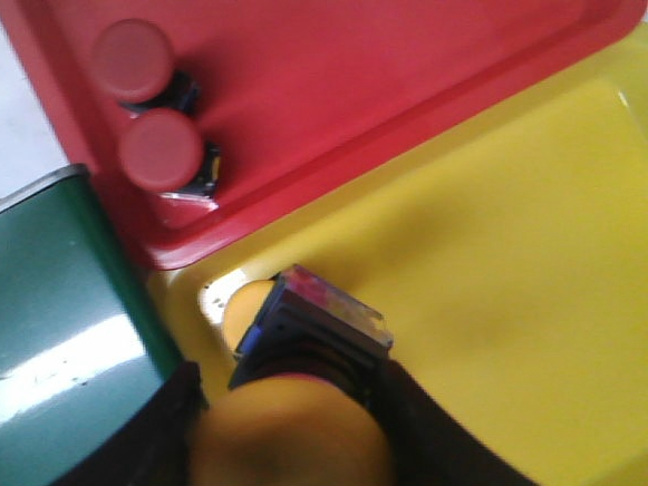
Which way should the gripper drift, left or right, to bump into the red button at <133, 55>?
left
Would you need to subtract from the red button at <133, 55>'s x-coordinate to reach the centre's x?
no
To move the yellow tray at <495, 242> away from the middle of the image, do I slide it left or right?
right
